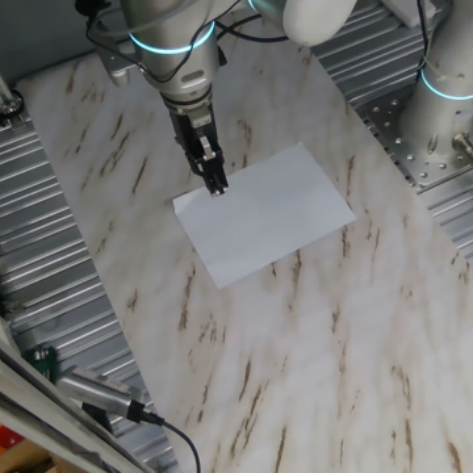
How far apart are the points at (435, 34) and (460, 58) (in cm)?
6.2
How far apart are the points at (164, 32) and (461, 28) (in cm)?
51.5
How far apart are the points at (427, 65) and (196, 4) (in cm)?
54.7
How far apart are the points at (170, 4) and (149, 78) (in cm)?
13.4
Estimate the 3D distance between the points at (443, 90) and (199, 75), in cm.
51.5
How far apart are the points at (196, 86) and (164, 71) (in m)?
0.045
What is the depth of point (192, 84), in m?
0.740
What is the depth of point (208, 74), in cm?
74.6
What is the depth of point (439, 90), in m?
1.083
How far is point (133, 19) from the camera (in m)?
0.653
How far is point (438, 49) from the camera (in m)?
1.025
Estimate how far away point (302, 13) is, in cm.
61.8
